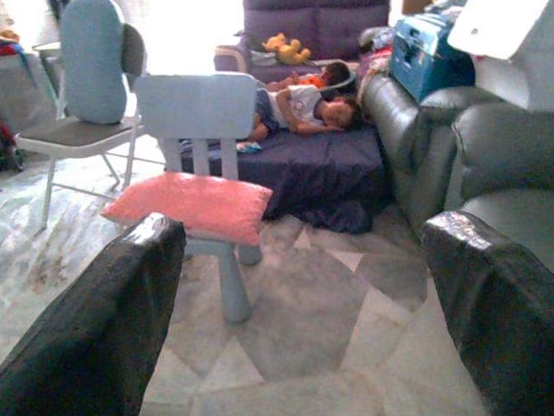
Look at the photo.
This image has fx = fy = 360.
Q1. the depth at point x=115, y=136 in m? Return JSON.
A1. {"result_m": 1.26}

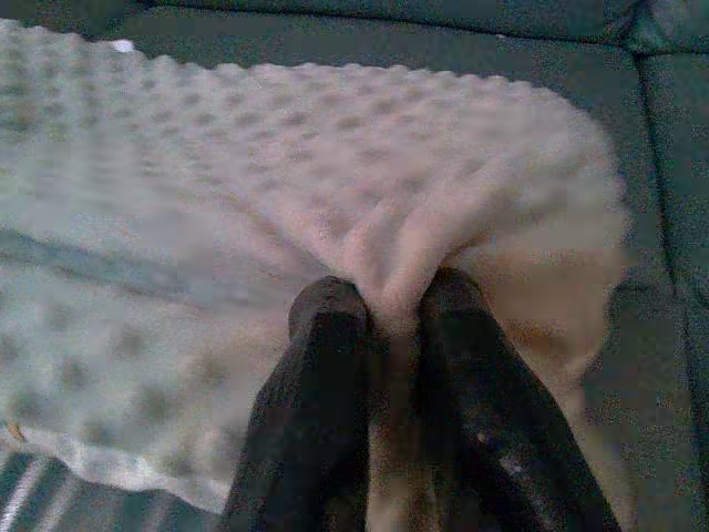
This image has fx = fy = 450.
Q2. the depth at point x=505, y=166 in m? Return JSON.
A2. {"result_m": 0.12}

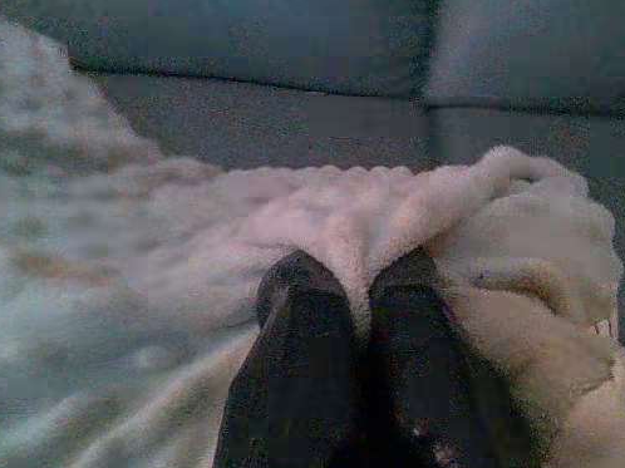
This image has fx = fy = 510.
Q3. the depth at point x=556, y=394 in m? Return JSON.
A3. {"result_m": 0.07}

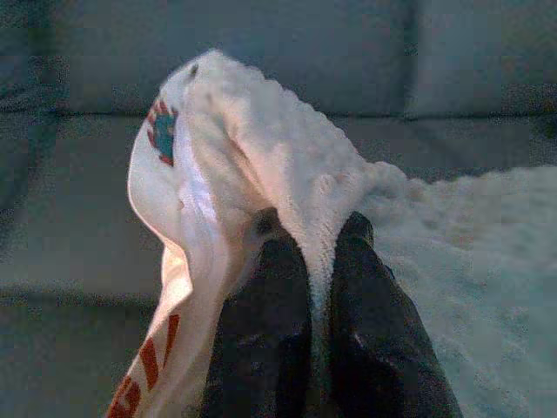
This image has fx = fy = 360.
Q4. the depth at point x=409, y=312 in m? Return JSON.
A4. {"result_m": 0.06}

